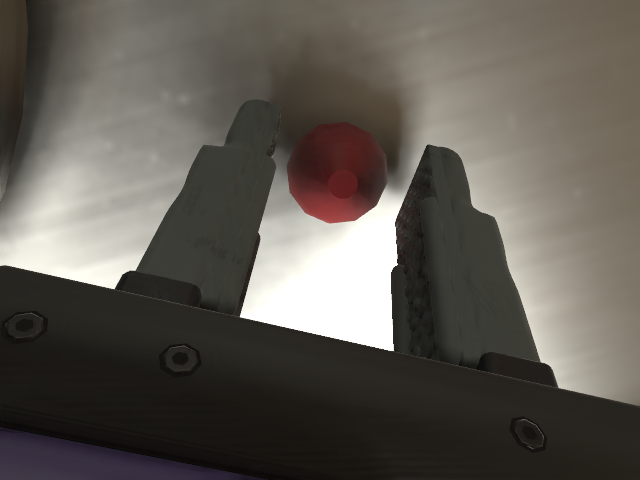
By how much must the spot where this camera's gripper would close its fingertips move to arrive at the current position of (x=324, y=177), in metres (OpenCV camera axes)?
(-0.005, 0.004, -0.010)

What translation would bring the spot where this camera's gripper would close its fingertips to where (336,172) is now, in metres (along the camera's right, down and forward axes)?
(-0.002, 0.003, -0.012)

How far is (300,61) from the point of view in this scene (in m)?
0.16

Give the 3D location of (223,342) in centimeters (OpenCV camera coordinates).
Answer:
(-1.2, 1.3, 6.5)

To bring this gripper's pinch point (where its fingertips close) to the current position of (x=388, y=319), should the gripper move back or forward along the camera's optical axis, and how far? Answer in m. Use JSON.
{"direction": "forward", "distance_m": 0.031}

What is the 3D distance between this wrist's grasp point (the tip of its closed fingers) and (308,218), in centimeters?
2.8

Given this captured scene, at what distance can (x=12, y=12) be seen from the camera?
130 millimetres

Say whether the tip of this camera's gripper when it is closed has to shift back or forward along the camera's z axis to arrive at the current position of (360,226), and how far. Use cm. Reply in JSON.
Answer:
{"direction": "forward", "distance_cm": 2.3}

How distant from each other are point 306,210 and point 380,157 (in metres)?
0.03

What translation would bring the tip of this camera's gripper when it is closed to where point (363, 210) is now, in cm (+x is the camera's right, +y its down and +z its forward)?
(0.6, 1.3, 0.1)

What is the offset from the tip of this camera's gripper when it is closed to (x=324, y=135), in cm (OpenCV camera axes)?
(-0.5, -0.9, -0.3)

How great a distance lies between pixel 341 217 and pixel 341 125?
0.03m

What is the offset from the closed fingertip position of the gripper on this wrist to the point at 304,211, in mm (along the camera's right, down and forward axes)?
(-11, 12, 13)

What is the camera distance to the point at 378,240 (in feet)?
0.58

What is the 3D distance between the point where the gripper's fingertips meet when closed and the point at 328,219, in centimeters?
1.6

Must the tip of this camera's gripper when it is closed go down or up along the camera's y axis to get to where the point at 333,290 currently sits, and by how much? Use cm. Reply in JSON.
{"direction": "down", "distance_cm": 3.8}

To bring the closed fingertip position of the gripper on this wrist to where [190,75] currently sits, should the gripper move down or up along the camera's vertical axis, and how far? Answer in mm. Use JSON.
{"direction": "up", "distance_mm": 30}

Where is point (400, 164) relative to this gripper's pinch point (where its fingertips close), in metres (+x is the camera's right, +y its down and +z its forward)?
(0.020, -0.003, 0.019)

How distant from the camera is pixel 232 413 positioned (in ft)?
0.19

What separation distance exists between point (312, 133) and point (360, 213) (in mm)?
28
